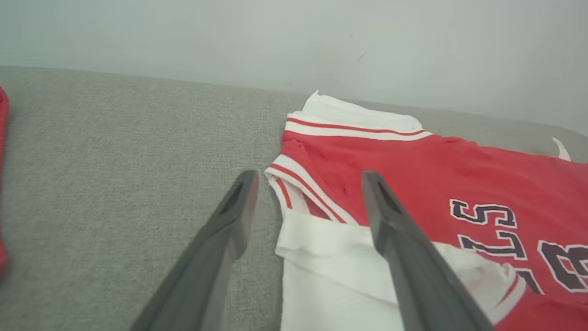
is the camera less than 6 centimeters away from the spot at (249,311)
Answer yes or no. no
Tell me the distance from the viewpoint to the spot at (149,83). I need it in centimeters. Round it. ~28 centimeters
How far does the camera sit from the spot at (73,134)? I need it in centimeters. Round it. ~19 centimeters
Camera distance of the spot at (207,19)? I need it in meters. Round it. ~0.39 meters
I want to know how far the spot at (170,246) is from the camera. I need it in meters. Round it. ~0.15 meters
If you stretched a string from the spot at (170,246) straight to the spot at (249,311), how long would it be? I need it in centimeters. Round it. ~6 centimeters
